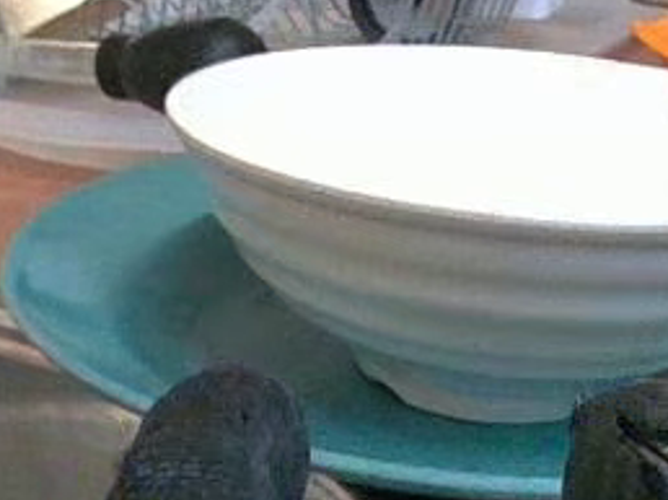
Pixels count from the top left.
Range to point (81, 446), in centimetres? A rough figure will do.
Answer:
about 29 centimeters
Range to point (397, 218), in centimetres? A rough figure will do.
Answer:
about 18 centimeters
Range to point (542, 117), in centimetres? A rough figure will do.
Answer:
about 31 centimeters
